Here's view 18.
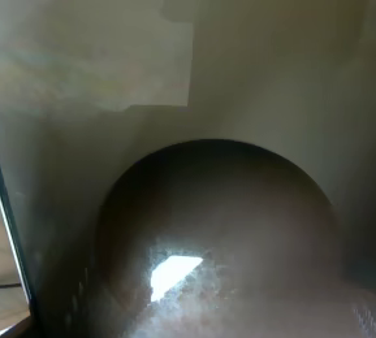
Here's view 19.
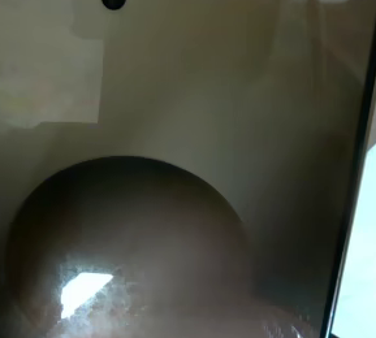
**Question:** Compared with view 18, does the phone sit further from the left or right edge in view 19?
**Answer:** right

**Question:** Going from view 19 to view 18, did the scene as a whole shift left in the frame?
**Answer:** no

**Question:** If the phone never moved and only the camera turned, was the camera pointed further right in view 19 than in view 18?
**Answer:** yes

